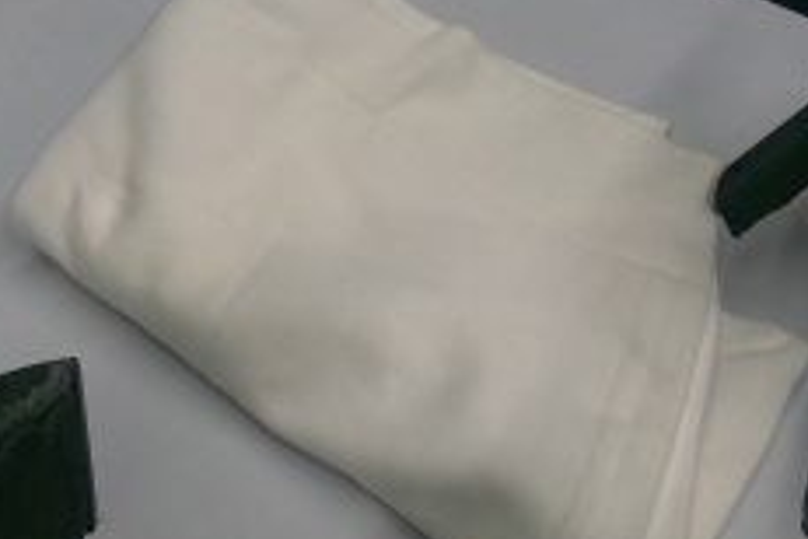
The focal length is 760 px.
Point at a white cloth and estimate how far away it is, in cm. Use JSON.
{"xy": [400, 229], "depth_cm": 19.9}
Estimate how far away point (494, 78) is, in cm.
23.3
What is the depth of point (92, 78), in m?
0.26
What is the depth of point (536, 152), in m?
0.22
